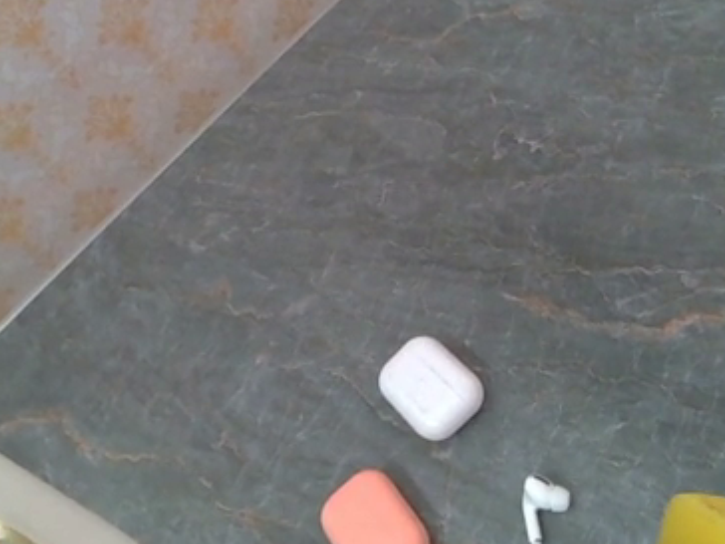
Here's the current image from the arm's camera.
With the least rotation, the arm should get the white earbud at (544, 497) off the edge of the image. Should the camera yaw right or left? left
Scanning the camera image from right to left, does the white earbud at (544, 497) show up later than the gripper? no
